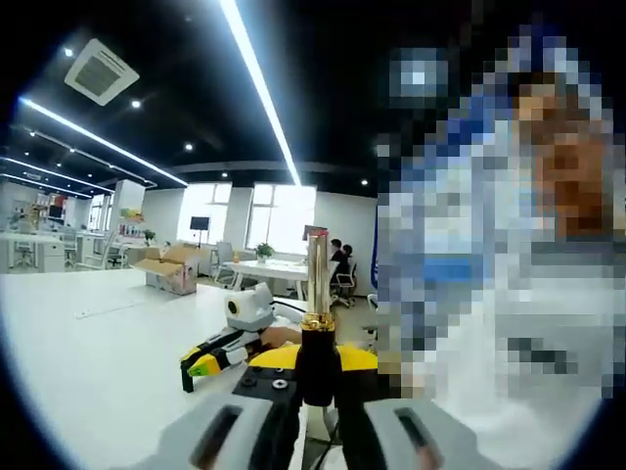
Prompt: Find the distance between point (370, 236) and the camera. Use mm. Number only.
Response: 4762

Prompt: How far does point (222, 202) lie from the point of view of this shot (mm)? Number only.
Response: 4961

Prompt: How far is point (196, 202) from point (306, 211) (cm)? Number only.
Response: 315.7

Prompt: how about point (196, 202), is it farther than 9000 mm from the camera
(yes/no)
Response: No

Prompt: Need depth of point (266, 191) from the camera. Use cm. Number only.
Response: 492.8

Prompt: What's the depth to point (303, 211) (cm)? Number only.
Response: 487.8

